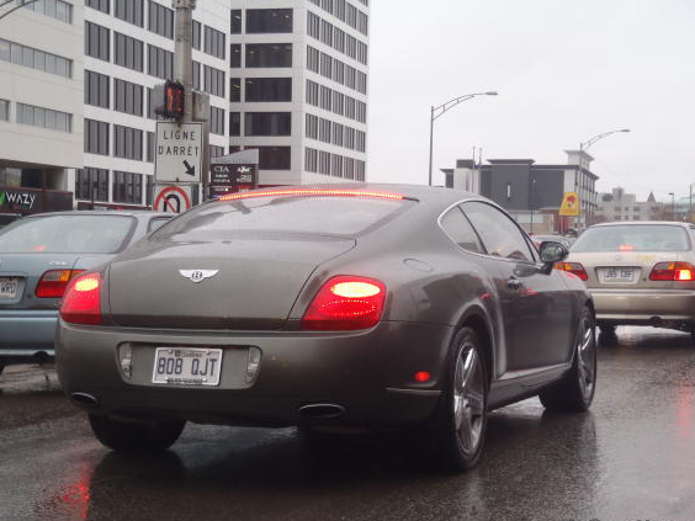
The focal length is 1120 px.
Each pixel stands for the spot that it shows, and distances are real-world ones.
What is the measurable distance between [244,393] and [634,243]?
31.4 ft

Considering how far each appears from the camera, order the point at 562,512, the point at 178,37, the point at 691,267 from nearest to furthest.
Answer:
the point at 562,512 → the point at 691,267 → the point at 178,37

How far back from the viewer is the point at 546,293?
275 inches

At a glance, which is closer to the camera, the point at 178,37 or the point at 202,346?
the point at 202,346

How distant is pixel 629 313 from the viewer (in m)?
12.9

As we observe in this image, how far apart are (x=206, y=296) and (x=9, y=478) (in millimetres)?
1348

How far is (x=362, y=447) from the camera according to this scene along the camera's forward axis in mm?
6252

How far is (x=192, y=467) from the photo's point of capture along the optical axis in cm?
563

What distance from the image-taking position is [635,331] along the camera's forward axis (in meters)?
15.8

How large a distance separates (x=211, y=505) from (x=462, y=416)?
1.41 meters

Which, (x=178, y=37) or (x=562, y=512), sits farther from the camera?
(x=178, y=37)

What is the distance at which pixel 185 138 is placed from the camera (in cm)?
1634

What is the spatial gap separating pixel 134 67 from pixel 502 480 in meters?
70.9

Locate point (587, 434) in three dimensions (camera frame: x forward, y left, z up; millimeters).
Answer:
(6827, -1465, -1062)

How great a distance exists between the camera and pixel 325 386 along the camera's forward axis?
488 centimetres

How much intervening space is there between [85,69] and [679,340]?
193 feet

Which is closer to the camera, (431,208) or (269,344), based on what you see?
(269,344)

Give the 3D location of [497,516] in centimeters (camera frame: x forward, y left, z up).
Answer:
(466, -63, -107)

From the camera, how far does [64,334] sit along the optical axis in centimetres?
536

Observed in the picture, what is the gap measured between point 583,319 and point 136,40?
68978mm

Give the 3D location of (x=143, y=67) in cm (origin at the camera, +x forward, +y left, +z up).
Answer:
(7434, 1352, 1283)

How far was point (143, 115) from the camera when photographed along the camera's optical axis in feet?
245

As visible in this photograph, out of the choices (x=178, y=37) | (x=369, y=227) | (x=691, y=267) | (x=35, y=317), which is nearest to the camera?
(x=369, y=227)
